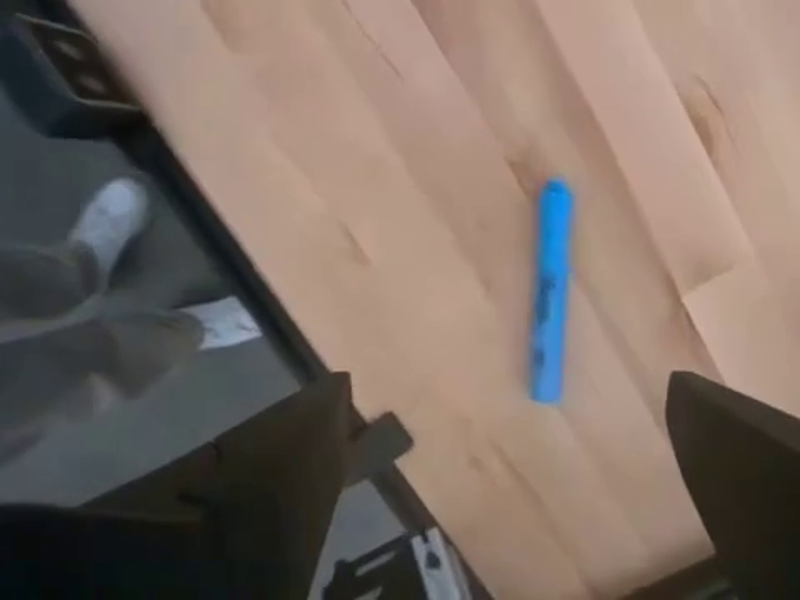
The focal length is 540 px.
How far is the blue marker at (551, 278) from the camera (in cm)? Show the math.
Real size ≈ 12.3 cm
Edge pixels: (544, 402), (558, 179)
Apparent size = √((558 - 544)² + (402 - 179)²) = 223 px
Distance = focal length × real size / apparent size = 540 × 12.3 / 223 = 29.8 cm
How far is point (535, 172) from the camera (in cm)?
29.0
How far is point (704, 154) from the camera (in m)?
0.285
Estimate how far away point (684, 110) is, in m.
0.280
